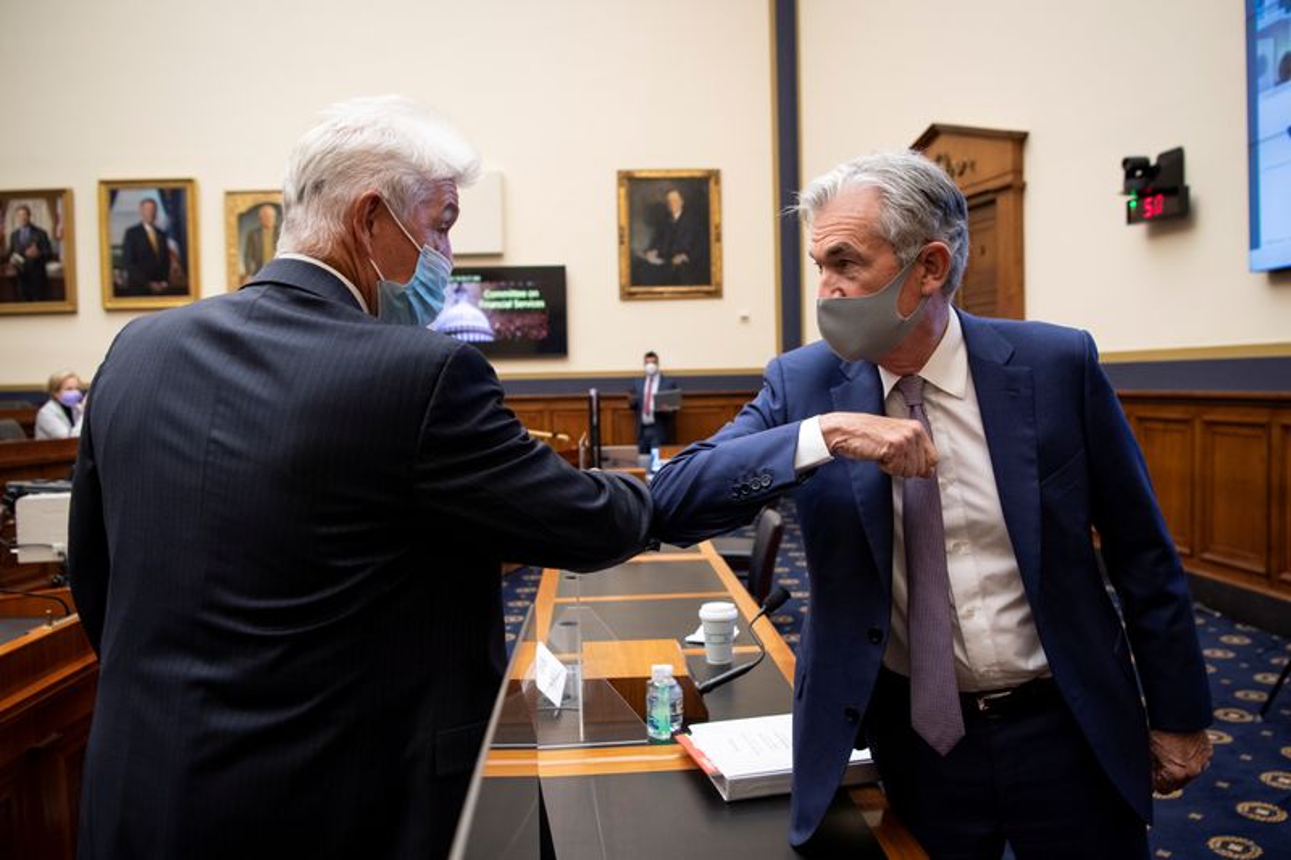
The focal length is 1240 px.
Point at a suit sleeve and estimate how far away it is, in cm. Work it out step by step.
Pixel: (1143, 563)
Opposite edges: (1085, 338), (1188, 728)
Size in the image = √((1188 - 1085)² + (728 - 338)²) = 403 px
Actual size ≈ 53.1 cm
Distance from the camera = focal length × actual size / size in the image = 1240 × 53.1 / 403 = 163.4 cm
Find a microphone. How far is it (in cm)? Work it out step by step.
Pixel: (751, 665)
Opposite edges: (706, 694), (786, 591)
Size in the image = √((786 - 706)² + (694 - 591)²) = 130 px
Actual size ≈ 25.4 cm
Distance from the camera = focal length × actual size / size in the image = 1240 × 25.4 / 130 = 242.3 cm
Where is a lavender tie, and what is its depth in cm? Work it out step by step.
Pixel: (930, 602)
Opposite edges: (914, 376), (943, 754)
Size in the image = √((943 - 914)² + (754 - 376)²) = 379 px
Actual size ≈ 49.3 cm
Distance from the camera = focal length × actual size / size in the image = 1240 × 49.3 / 379 = 161.3 cm
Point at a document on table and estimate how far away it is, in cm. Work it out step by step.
Pixel: (757, 755)
Opposite edges: (678, 741), (877, 773)
Size in the image = √((877 - 678)² + (773 - 741)²) = 202 px
Actual size ≈ 31.0 cm
Distance from the camera = focal length × actual size / size in the image = 1240 × 31.0 / 202 = 190.3 cm
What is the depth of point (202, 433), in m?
1.346
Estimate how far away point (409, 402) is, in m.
1.336
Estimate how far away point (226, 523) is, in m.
1.326
